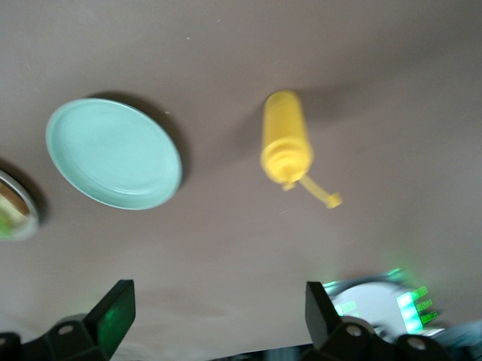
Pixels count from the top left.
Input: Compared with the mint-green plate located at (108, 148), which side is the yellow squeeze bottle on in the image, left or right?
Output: right
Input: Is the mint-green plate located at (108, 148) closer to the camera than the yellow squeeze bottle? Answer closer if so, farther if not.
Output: farther
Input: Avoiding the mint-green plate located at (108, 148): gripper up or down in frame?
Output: down
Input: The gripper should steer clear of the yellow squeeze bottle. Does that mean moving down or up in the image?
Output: down
